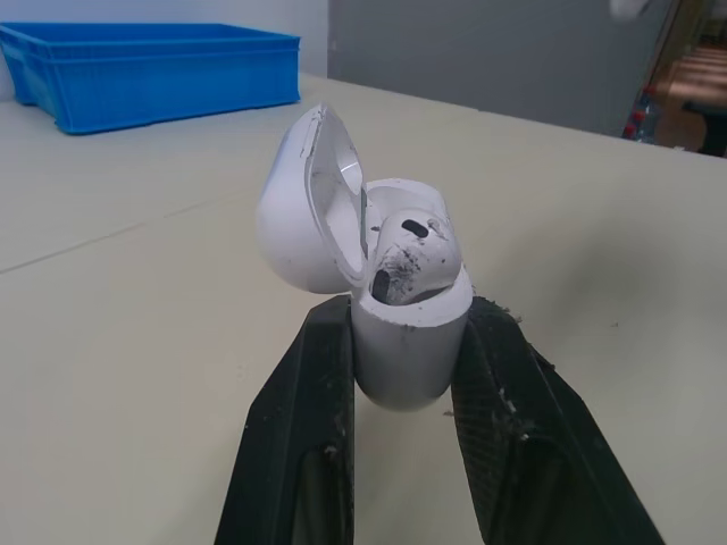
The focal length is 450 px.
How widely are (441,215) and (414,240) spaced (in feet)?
0.04

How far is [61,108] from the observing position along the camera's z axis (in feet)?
1.31

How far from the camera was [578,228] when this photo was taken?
0.982ft

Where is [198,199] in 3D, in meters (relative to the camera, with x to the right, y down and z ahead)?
(-0.116, -0.051, 0.312)

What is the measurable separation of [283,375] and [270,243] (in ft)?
0.07

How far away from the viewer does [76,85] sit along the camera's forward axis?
15.61 inches

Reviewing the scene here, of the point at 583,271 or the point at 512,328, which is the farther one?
the point at 583,271

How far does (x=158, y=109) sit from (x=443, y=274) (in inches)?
18.86

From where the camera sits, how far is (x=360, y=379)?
8.1 centimetres

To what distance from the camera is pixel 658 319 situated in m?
0.22

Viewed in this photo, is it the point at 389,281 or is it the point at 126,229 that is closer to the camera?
the point at 389,281

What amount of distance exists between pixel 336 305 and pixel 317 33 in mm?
891

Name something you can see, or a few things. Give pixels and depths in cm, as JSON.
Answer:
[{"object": "white earbud case", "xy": [409, 346], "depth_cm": 7.0}, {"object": "lid", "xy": [298, 209], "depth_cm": 6.7}]

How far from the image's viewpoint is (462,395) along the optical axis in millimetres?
75

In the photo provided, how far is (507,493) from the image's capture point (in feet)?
0.21

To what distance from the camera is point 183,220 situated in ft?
0.93

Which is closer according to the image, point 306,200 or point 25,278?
point 306,200

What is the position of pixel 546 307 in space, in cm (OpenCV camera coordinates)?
(9.1, 1.7, 22.2)
